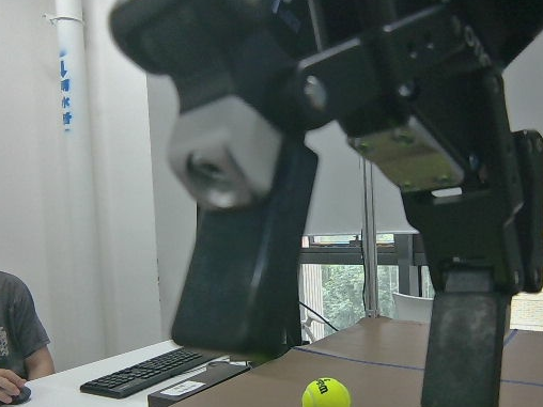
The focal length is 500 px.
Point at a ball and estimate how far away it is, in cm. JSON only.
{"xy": [326, 398], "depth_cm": 67.9}
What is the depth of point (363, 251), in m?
1.408
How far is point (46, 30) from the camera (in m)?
2.460
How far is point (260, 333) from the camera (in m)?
0.117
